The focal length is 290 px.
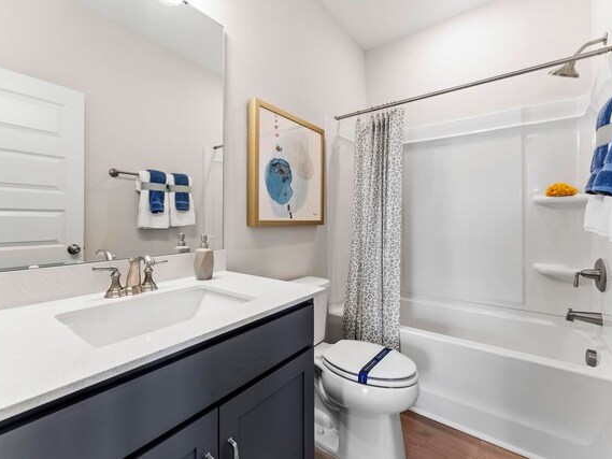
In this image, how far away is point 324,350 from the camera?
155 centimetres

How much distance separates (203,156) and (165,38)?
47 centimetres

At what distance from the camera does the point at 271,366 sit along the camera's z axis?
807mm

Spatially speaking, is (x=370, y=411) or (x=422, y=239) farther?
(x=422, y=239)

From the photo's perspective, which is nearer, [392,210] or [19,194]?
[19,194]

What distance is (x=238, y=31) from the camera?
142 cm

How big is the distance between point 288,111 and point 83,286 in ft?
4.49

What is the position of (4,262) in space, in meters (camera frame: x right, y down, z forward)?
(-0.83, 0.09, 0.77)

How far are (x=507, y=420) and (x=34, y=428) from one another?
1825 mm

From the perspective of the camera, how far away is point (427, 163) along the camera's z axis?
231cm

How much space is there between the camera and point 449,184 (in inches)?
87.7

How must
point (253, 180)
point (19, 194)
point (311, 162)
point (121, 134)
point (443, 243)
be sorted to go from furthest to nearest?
1. point (443, 243)
2. point (311, 162)
3. point (253, 180)
4. point (121, 134)
5. point (19, 194)

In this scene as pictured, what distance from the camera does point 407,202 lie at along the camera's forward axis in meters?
2.40

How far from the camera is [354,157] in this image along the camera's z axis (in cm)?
210

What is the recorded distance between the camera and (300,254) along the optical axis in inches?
73.0

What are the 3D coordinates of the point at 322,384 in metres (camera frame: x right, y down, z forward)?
(0.07, 0.73, 1.37)

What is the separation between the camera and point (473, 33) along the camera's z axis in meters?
2.12

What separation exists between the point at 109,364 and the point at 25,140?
733 mm

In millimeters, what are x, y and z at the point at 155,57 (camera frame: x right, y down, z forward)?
(-584, -666, 1103)

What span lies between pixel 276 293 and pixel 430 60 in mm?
2287

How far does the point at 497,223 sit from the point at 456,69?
46.3 inches

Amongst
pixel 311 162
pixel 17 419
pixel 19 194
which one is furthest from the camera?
pixel 311 162

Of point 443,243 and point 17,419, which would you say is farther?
point 443,243
